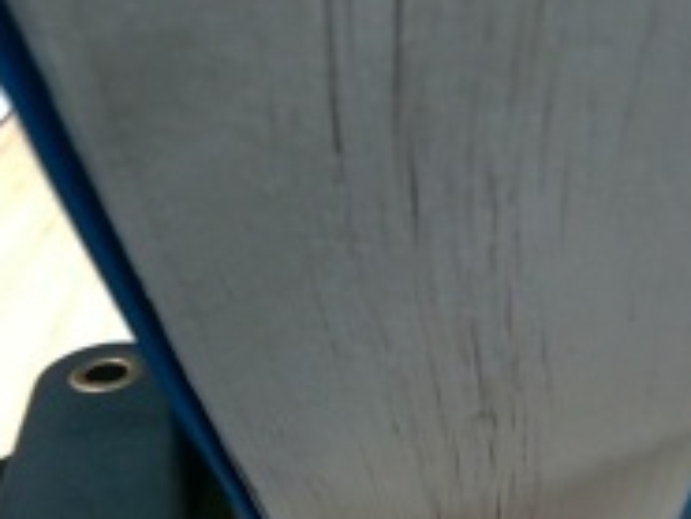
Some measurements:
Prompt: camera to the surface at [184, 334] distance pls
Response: 6.2 cm.

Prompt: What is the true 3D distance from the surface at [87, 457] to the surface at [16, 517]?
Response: 0.8 cm.

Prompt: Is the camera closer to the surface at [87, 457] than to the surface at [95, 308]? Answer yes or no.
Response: Yes.

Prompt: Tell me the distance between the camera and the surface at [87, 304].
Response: 27.0 cm.

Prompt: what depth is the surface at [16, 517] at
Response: 6.2 cm.

